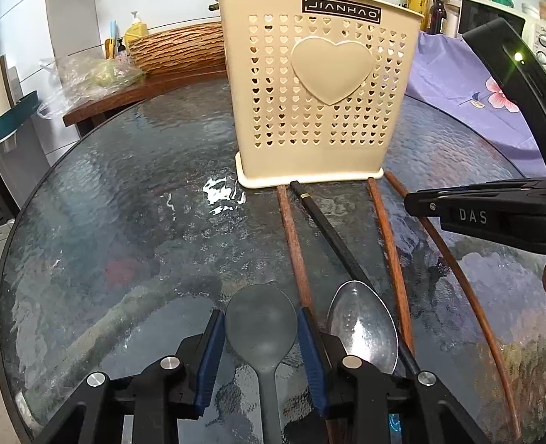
Straight-line distance, the point at <287, 65> to the point at <82, 254>? Report lengths in m. 0.202 meters
what is distance of the point at <183, 412> to the camera
Report lengths in m. 0.057 meters
Let me know the depth of the point at <82, 254>. Report lengths in m. 0.159 meters
Need to know the nearer one: the point at <287, 65> or the point at <135, 58>. the point at <287, 65>
